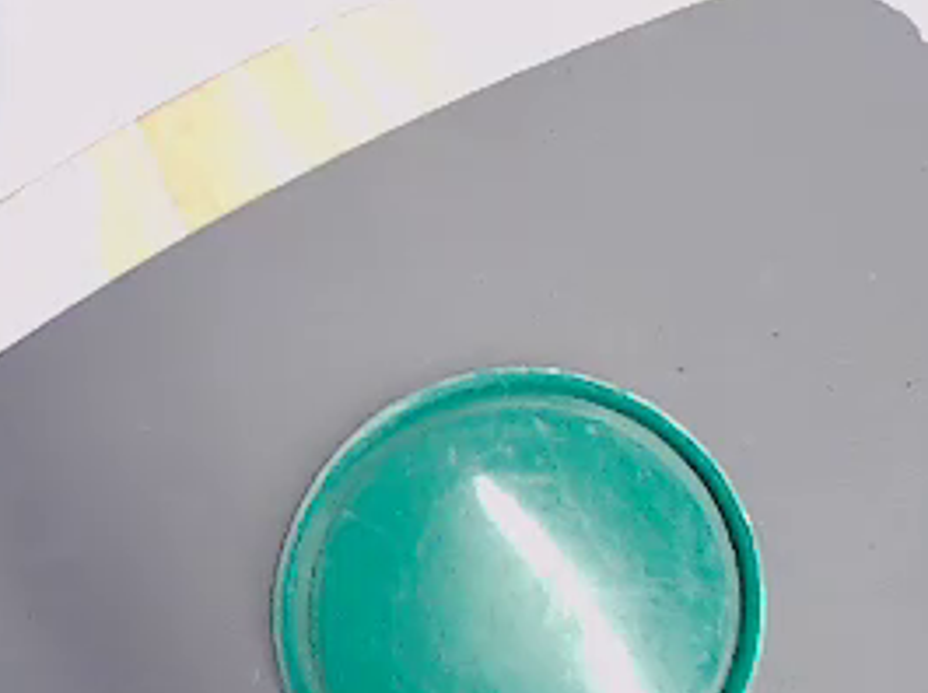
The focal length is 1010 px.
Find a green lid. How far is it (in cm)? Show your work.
Position in the image: (516, 610)
Edges: (278, 587), (761, 610)
Size in the image = √((761 - 278)² + (610 - 587)²) = 484 px
Physical size ≈ 8.7 cm
Depth = focal length · physical size / size in the image = 1010 · 8.7 / 484 = 18.2 cm
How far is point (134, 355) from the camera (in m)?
0.181
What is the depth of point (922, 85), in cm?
20.8
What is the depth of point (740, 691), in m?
0.170
